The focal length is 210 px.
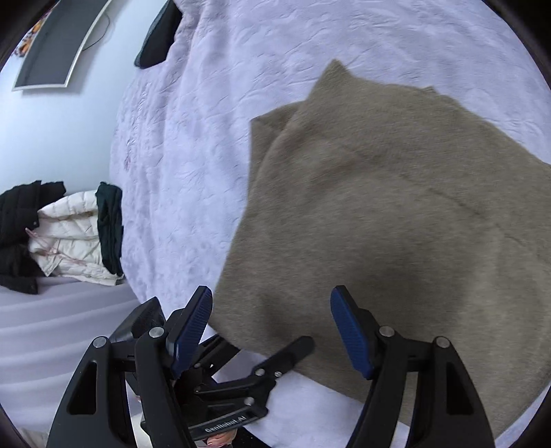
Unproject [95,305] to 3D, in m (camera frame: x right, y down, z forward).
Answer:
(-0.814, 0.323, 0.693)

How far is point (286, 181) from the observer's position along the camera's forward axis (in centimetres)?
16.7

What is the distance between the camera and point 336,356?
159mm

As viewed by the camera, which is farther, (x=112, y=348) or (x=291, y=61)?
(x=291, y=61)

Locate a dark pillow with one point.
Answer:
(158,37)

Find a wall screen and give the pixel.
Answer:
(58,45)

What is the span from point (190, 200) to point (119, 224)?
397 mm

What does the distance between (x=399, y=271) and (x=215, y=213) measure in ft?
0.661

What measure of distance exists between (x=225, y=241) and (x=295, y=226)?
0.331ft

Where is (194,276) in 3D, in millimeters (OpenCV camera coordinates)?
(-109, 58, 288)

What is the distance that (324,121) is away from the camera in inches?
5.46

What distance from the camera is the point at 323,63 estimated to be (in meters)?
0.143

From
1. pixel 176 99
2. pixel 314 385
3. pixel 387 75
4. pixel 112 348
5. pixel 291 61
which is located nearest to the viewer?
pixel 112 348

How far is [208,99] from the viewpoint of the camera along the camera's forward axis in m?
0.229

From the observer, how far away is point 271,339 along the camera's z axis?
0.181 meters

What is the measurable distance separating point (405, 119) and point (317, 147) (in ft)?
0.232

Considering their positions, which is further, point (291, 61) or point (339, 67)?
point (291, 61)

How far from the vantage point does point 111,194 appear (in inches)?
19.23

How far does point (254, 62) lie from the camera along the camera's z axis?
183 millimetres
